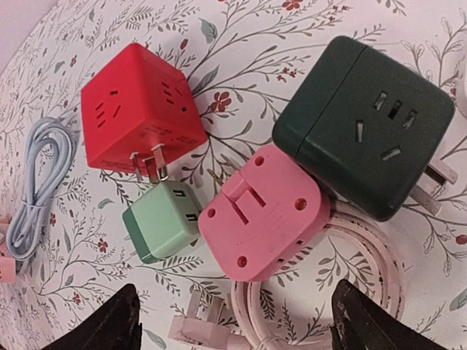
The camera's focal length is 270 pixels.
- If the gripper moved sideways into the red cube adapter at x=139, y=109, which side of the gripper, left or right, would trail behind the contact, as the camera sees it?
- right
- Would the small green cube adapter at x=161, y=220 be left of centre in a horizontally flipped copy of this image?
- no
- Which is nearer to bumping into the top border of the picture: the red cube adapter at x=139, y=109 or the small green cube adapter at x=161, y=220?
- the red cube adapter
- When shrinking the frame from the left edge only, which survives the crop longest, the red cube adapter at x=139, y=109 or the pink plastic plug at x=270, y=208?
- the pink plastic plug
- Measuring sideways from the small green cube adapter at x=161, y=220, which edge of the frame, right or left, could a ruler reach only in the longest distance?
- right
